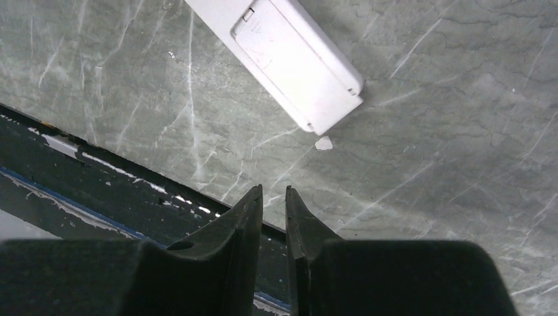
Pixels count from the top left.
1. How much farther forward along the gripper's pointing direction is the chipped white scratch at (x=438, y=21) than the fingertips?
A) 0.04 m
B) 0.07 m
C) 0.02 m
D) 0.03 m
A
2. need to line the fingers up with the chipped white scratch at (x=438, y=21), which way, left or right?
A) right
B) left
A
